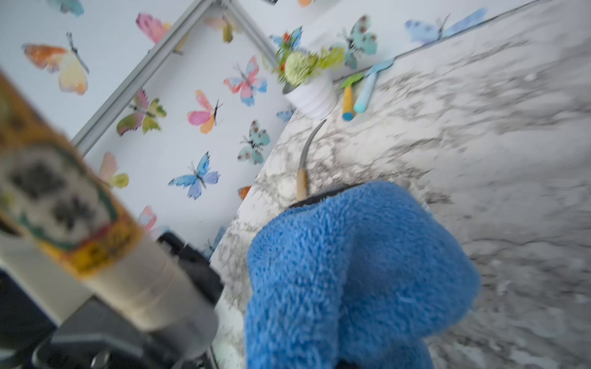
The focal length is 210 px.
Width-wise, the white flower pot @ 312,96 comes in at 12 centimetres.
